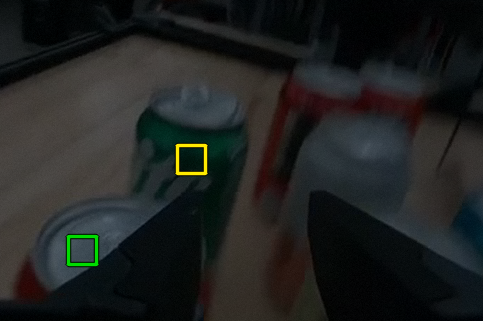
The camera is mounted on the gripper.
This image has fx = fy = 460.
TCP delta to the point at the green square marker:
left: 55 millimetres; down: 31 millimetres; forward: 30 millimetres
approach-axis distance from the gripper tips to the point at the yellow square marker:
127 millimetres
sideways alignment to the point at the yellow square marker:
left: 25 millimetres
